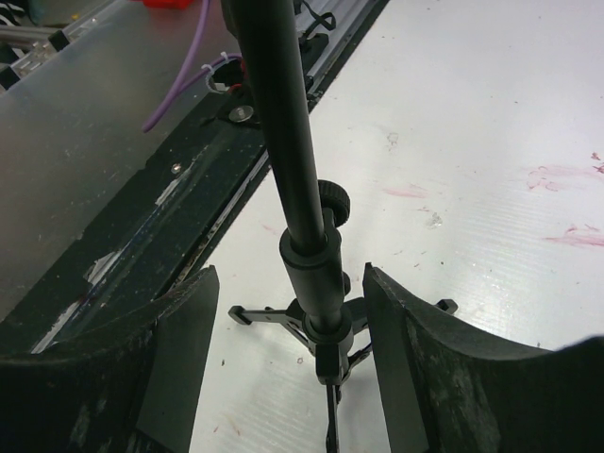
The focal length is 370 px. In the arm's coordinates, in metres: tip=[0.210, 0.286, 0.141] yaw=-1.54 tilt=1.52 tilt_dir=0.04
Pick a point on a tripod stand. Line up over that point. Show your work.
Tripod stand: at (324, 323)
Where the gripper would land: (289, 277)
Offset right in the picture ≈ 0.011 m
Offset up in the picture ≈ -0.011 m
Picture right, in the arm's axes = (cos(yaw), sin(yaw)) = (cos(-1.54), sin(-1.54)) = (0.031, -1.000)
Picture up, in the arm's axes = (-sin(yaw), cos(yaw)) = (1.000, 0.031)
Move = offset right × picture right + offset up × picture up = 0.011 × (0.031, -1.000) + (-0.011) × (1.000, 0.031) = (-0.011, -0.011) m
Goal = tip + move = (0.210, 0.286) + (-0.011, -0.011) = (0.199, 0.275) m
Length of the move = √((-0.011)² + (-0.011)²) = 0.016 m
Lined up before moving (within 0.02 m)? 0.016 < 0.02, so yes
